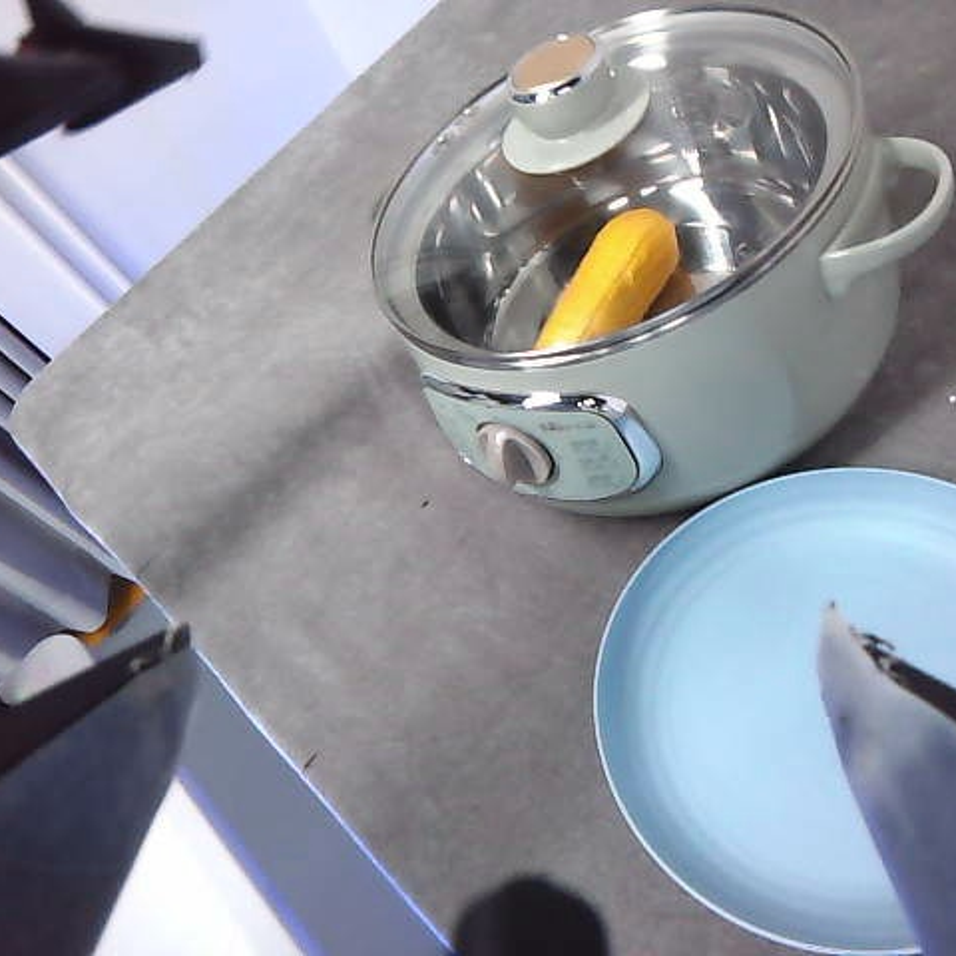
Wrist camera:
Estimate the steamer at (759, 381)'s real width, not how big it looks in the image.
About 24.0 cm
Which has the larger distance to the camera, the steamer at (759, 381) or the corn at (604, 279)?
The corn
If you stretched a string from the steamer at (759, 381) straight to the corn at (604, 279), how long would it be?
About 11.6 cm
